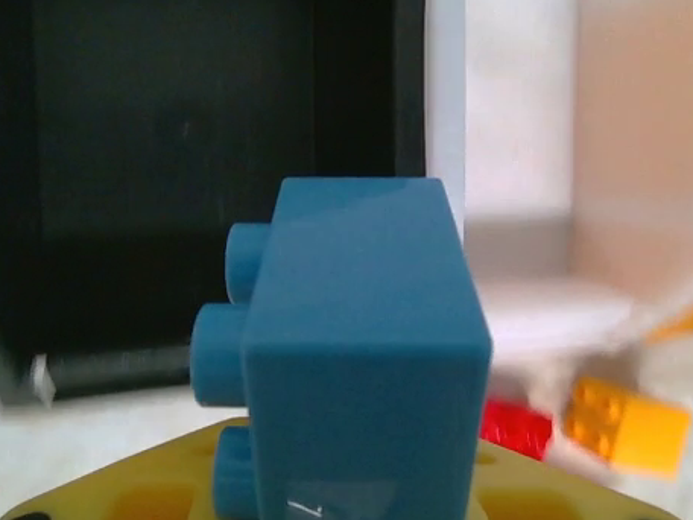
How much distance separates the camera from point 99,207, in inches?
About 8.2in.
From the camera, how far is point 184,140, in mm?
About 216mm.
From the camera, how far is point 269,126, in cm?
About 22.4cm.
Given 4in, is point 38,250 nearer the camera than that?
No.
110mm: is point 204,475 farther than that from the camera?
No.
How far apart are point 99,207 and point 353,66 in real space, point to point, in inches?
About 4.0in.
